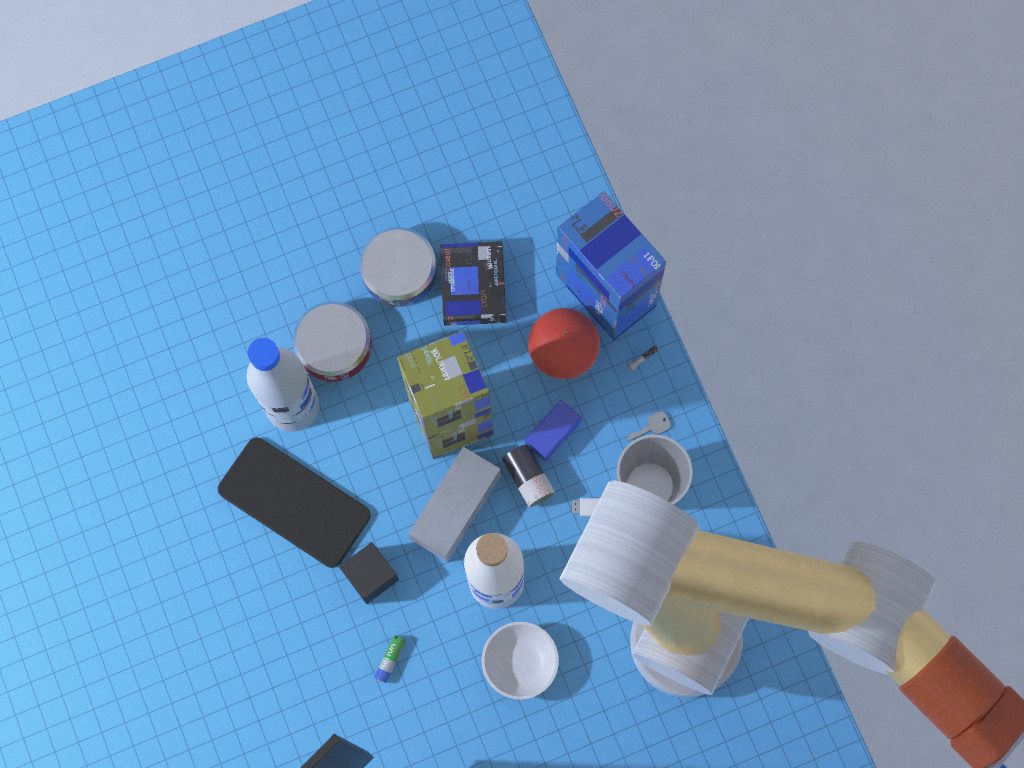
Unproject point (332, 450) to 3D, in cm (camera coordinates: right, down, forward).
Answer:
(-19.8, 7.3, 205.1)

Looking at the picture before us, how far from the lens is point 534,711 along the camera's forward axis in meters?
1.981

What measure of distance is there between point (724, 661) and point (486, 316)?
1.535ft

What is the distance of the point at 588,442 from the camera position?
2050 mm

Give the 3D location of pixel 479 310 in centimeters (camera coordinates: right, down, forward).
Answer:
(-3.6, -8.1, 206.0)

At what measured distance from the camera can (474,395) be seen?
6.080ft

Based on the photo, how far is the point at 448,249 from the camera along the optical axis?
81.79 inches

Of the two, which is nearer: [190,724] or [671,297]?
[190,724]

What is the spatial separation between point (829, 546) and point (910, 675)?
1.015 m

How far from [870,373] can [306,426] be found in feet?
3.590

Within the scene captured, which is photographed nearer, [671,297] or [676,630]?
[676,630]

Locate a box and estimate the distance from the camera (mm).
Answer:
(473,283), 2068 mm

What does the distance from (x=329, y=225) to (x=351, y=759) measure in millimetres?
652

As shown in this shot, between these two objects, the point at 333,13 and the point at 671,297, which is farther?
the point at 671,297

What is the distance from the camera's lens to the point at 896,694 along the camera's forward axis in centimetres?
271.2

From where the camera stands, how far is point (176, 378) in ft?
6.801

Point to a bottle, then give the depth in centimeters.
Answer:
[281,386], 190.1 centimeters

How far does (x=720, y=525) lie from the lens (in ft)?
6.647

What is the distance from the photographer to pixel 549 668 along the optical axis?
197.7 cm
